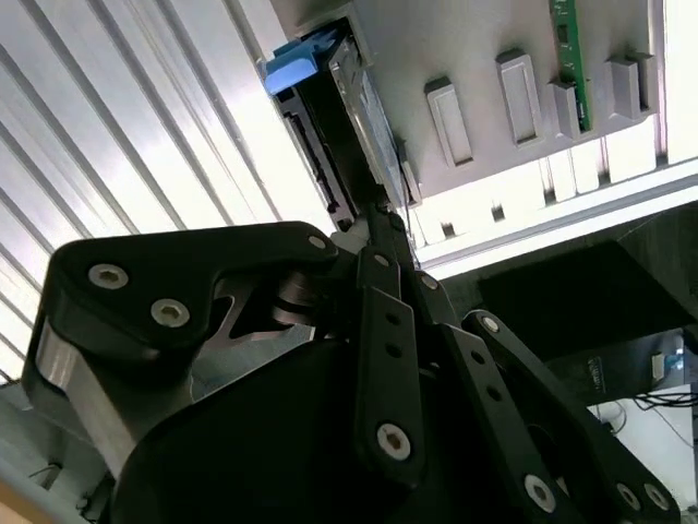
In camera coordinates, the spot at pixel (600, 139) has a depth of 300 mm.
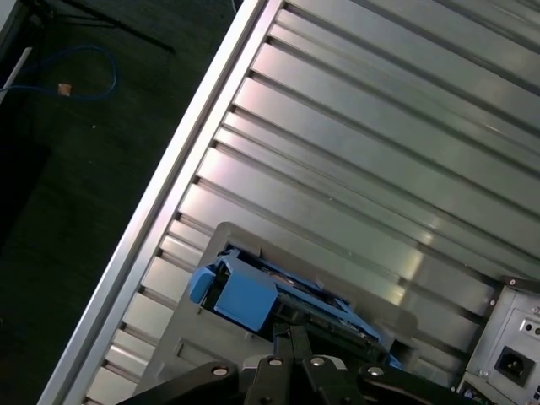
In camera coordinates, the spot at pixel (20, 326) has a depth of 1107 mm.
